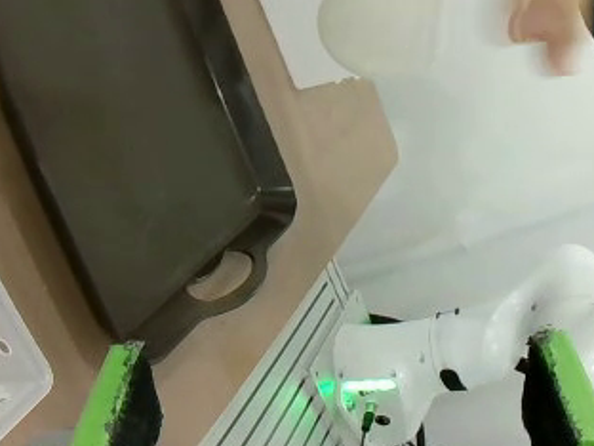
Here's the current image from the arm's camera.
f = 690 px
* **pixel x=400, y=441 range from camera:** 1.05 m
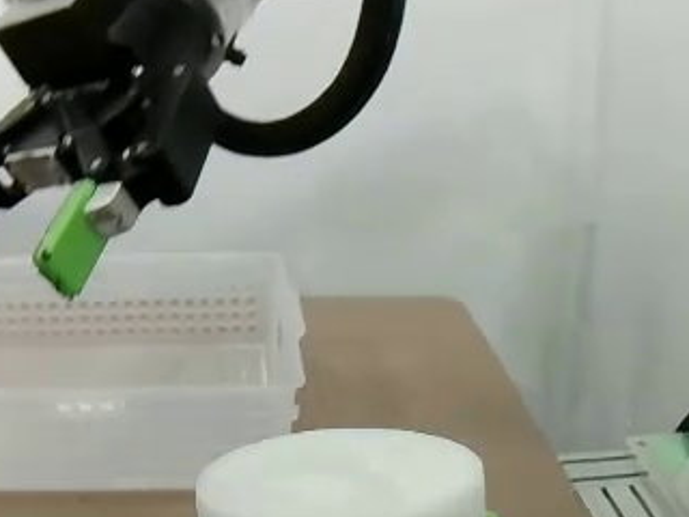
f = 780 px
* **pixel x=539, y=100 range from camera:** 1.40 m
